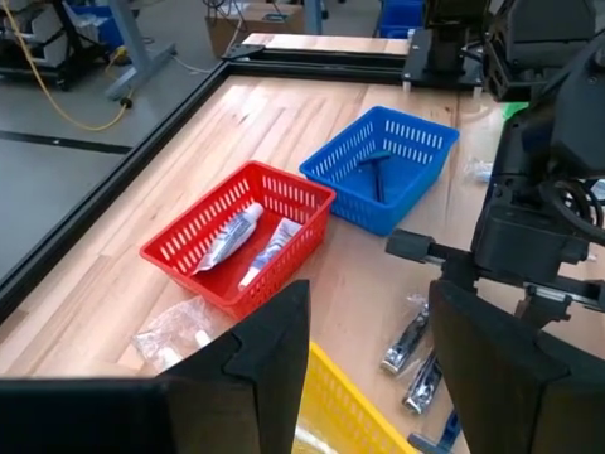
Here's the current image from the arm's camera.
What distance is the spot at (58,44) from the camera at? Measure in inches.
101.7 inches.

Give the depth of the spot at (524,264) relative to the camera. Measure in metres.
0.237 metres.

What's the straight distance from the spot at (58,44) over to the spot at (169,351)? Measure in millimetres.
2947 millimetres.

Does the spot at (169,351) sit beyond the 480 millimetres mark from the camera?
No.

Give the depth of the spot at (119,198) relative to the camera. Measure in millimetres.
502 millimetres.

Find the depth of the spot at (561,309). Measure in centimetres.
25.4 centimetres.

